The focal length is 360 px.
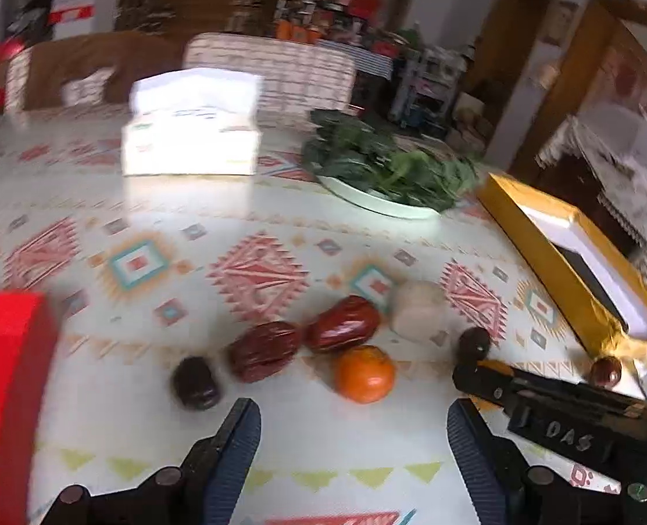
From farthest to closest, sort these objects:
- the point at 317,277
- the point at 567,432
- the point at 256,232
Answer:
the point at 256,232
the point at 317,277
the point at 567,432

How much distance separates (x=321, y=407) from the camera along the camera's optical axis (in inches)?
7.17

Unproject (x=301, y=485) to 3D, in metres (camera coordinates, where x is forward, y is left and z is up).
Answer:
(0.145, 0.012, -0.104)

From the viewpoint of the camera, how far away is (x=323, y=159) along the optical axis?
39.1 centimetres

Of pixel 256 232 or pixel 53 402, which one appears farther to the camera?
pixel 256 232

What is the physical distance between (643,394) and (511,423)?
11.69 inches

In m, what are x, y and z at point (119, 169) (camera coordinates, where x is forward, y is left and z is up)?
(0.337, 0.223, 0.108)

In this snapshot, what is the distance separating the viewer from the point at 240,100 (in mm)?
344

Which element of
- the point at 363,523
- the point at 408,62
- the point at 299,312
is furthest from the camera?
the point at 408,62

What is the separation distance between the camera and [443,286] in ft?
0.976

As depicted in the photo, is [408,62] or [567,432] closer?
[567,432]

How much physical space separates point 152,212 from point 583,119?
1981 millimetres

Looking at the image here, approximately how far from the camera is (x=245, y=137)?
0.338 metres

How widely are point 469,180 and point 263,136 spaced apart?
0.283 meters

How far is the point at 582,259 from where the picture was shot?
416mm

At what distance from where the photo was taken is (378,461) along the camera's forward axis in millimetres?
162

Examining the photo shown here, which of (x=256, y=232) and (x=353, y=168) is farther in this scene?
(x=353, y=168)

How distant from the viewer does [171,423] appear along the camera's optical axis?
0.507 feet

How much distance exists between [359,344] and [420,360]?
1.87 inches

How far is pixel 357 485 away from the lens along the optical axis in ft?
0.492

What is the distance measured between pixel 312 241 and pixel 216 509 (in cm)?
24.7

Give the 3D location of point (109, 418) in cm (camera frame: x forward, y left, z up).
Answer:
(14.6, 11.2, -7.4)

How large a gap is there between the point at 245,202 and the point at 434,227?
7.94 inches
